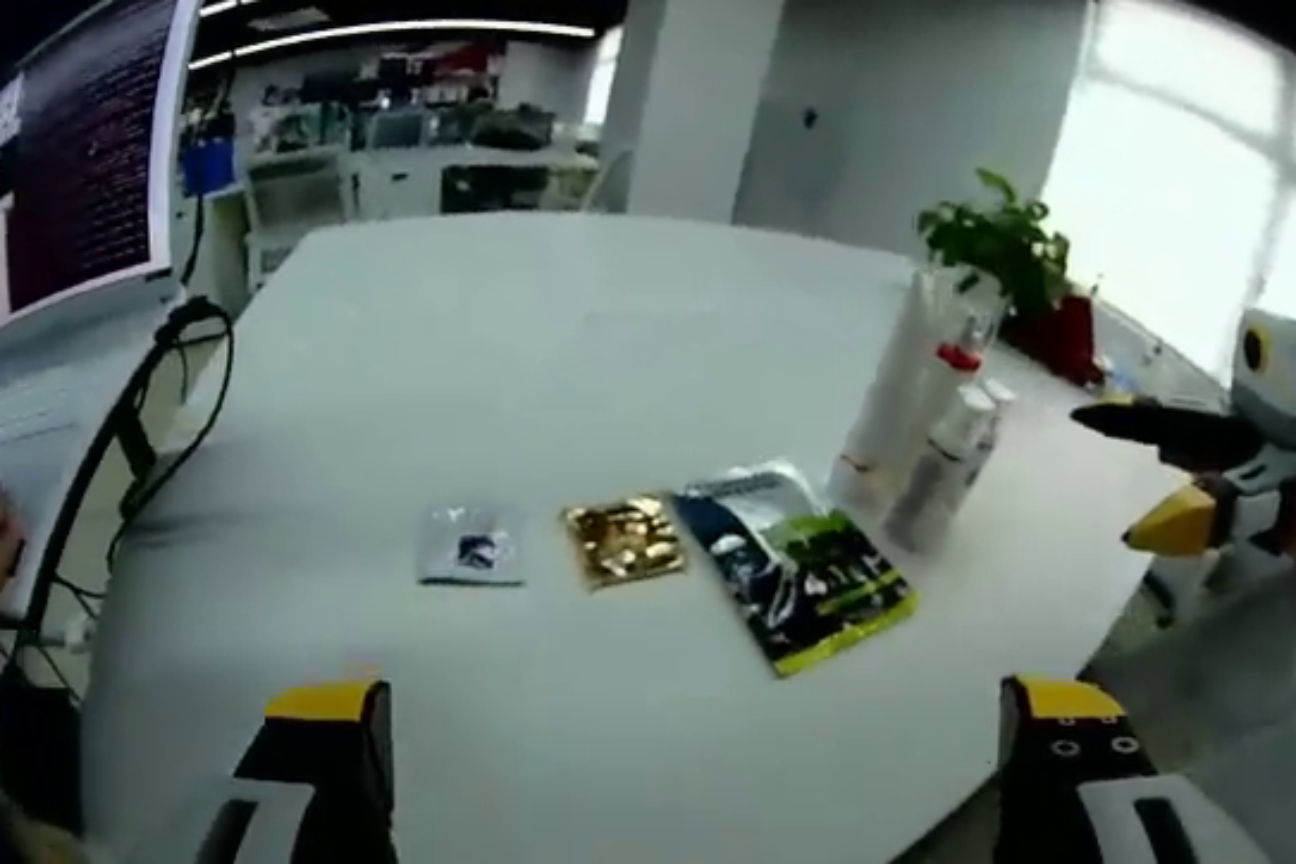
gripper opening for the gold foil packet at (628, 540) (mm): 64
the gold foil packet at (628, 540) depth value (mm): 307
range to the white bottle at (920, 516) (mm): 336
